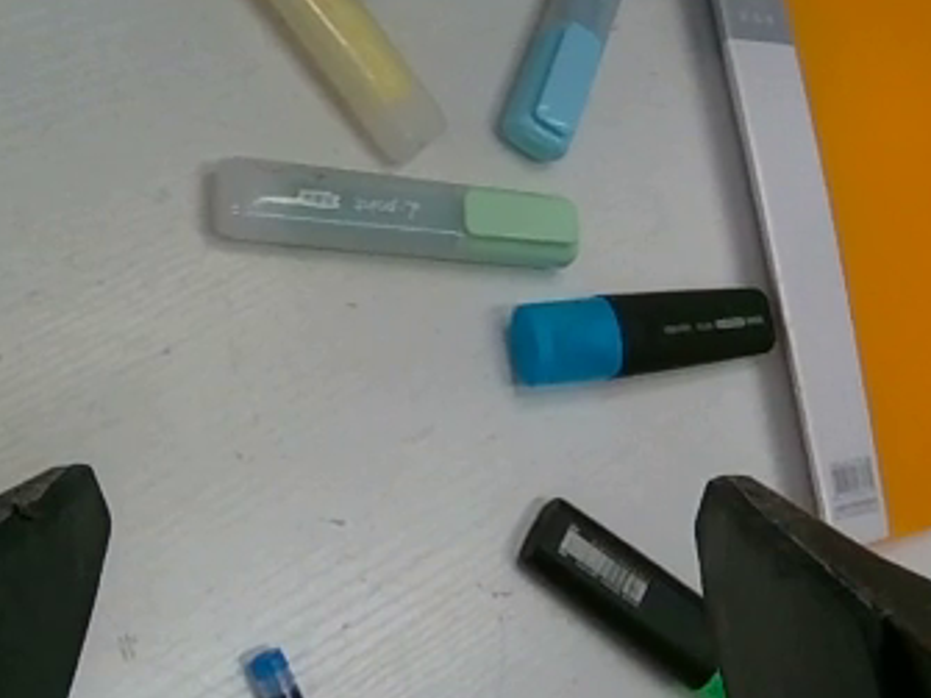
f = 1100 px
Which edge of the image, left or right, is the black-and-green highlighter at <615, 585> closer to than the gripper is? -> Right.
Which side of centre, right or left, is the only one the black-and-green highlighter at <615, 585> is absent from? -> Left.
